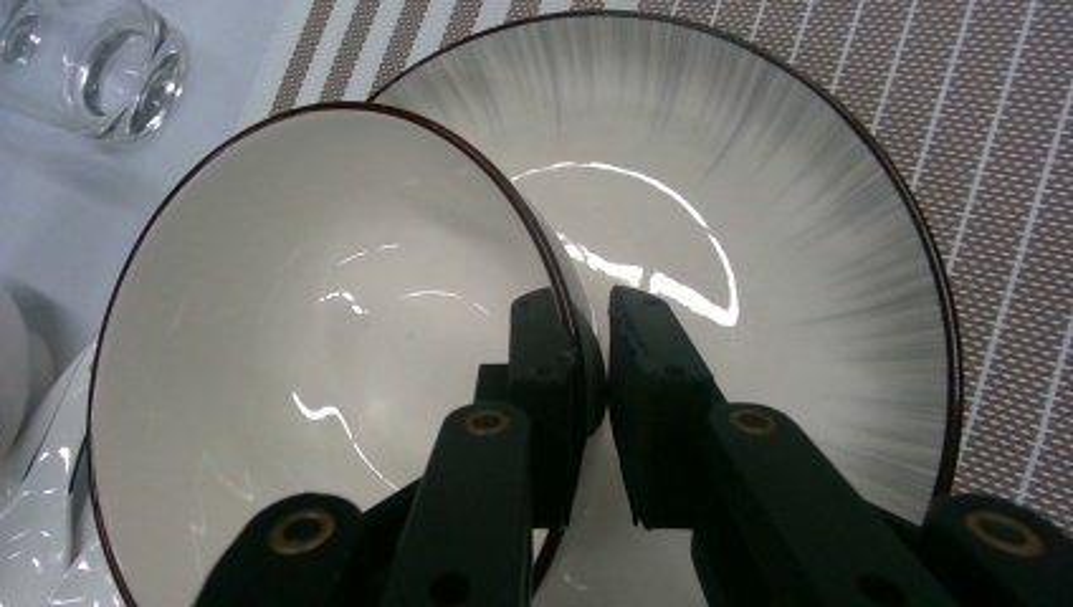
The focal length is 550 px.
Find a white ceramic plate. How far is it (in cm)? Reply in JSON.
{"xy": [712, 185], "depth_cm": 14.6}
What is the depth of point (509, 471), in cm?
6.3
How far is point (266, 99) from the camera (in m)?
0.222
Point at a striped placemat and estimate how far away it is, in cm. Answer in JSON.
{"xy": [947, 69], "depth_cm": 14.1}
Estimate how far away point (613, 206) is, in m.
0.159
